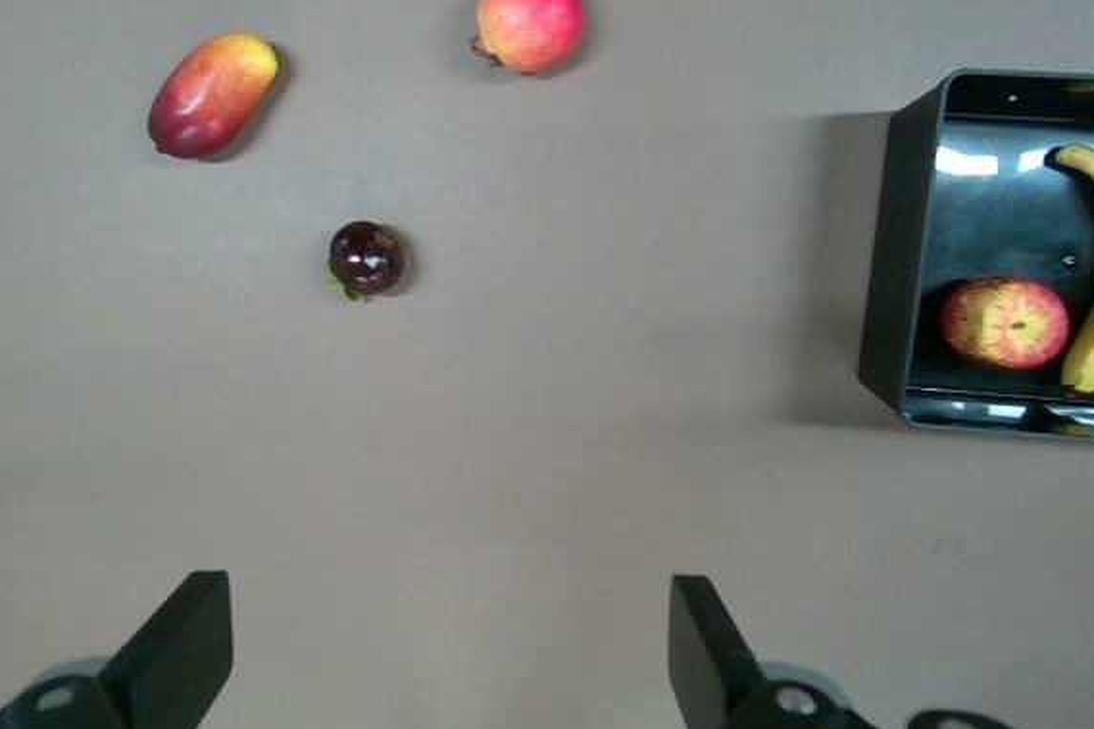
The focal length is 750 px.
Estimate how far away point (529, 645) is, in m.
0.67
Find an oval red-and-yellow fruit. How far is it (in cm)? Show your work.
Location: (206, 100)
Edge pixels: (169, 154), (250, 35)
Size in pixels = √((250 - 169)² + (154 - 35)²) = 144 px
Physical size ≈ 11.6 cm
Distance = focal length · physical size / size in pixels = 750 · 11.6 / 144 = 60.4 cm
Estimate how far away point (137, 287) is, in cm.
66.1
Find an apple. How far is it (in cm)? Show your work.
Location: (1004, 322)
Edge pixels: (1004, 277), (1004, 368)
Size in pixels = 368 - 277 = 91 px
Physical size ≈ 6.7 cm
Distance = focal length · physical size / size in pixels = 750 · 6.7 / 91 = 55.2 cm
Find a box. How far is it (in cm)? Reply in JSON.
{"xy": [979, 202], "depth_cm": 58.9}
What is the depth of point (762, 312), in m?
0.61
